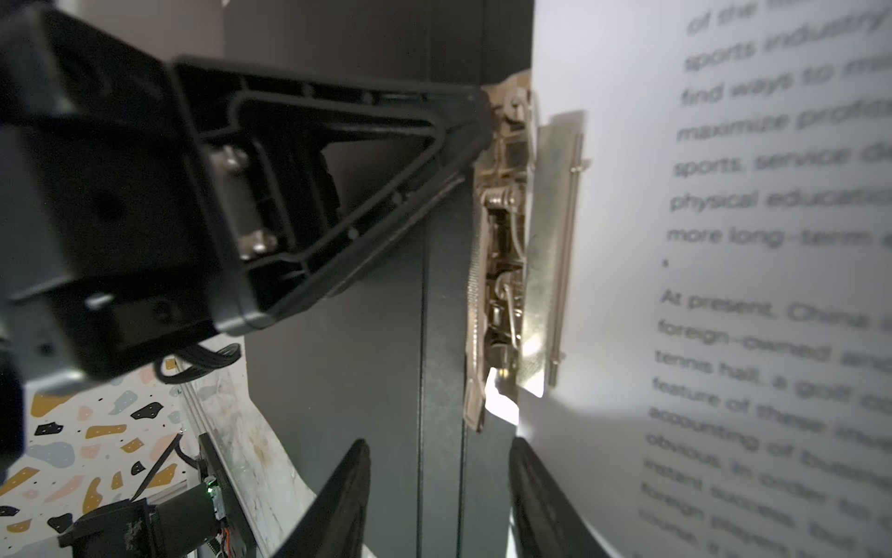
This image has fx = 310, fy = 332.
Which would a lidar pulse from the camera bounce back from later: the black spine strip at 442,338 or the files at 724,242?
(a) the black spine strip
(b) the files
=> (a) the black spine strip
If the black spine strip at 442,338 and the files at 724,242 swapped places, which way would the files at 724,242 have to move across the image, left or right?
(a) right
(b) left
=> (b) left
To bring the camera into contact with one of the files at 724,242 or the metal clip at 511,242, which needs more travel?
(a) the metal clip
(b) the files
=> (a) the metal clip
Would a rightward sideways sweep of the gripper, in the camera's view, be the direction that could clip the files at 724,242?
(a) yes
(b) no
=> (a) yes
